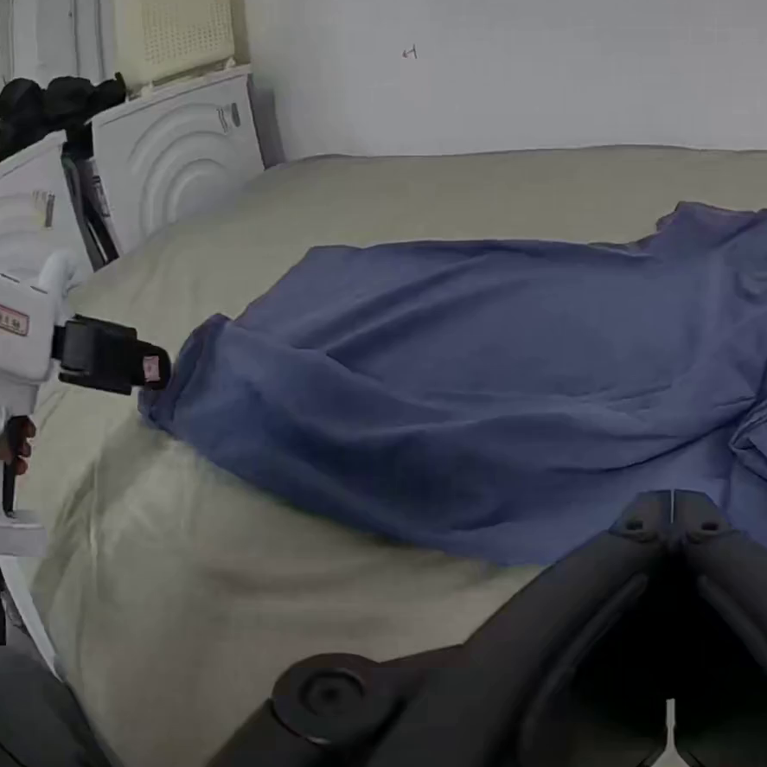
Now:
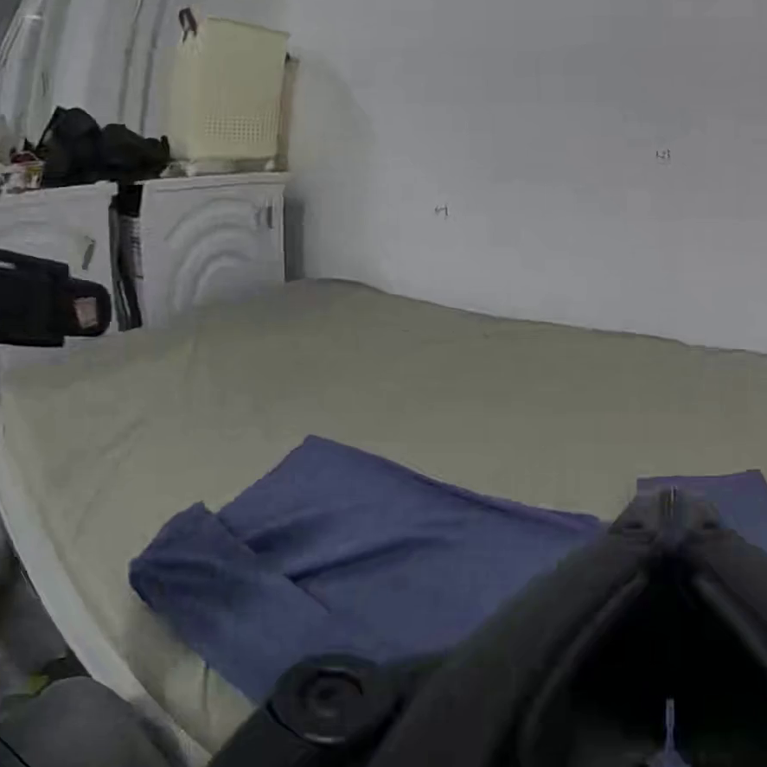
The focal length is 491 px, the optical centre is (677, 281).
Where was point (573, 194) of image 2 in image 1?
[550, 0]
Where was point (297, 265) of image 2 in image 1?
[276, 152]
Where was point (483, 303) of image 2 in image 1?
[469, 144]
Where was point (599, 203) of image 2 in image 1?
[581, 4]
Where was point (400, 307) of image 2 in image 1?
[377, 166]
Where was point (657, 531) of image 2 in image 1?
on the gripper
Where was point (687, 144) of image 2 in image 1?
out of view
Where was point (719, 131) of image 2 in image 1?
out of view
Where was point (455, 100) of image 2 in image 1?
out of view
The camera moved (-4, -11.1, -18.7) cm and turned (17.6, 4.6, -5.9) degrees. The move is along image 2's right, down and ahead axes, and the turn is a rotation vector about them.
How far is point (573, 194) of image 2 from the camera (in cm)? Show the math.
Same point in image 1: (550, 0)
Lens distortion: too large to triangulate
Depth by eye ~ 127.5 cm
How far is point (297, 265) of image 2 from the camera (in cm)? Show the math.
Same point in image 1: (276, 152)
Lens distortion: too large to triangulate
Depth by eye ~ 144.3 cm
